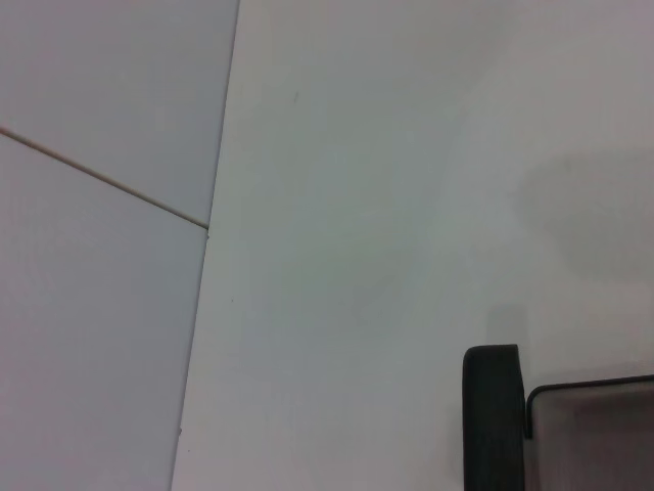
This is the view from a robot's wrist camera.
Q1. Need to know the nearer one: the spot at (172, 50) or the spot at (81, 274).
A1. The spot at (81, 274)

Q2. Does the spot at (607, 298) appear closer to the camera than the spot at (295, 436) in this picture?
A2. Yep

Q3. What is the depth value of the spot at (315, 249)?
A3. Roughly 331 millimeters

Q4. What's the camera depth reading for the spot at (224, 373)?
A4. Roughly 346 millimeters

